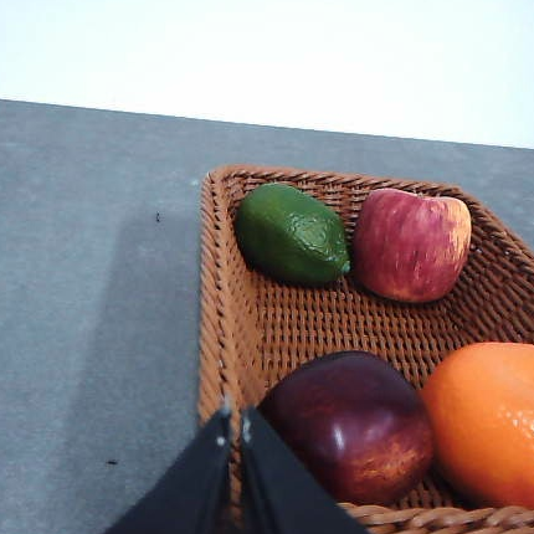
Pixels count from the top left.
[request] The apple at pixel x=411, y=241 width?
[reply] 6.9 cm
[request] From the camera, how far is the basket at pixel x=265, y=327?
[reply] 33.3 cm
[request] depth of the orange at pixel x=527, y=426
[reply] 20.8 cm
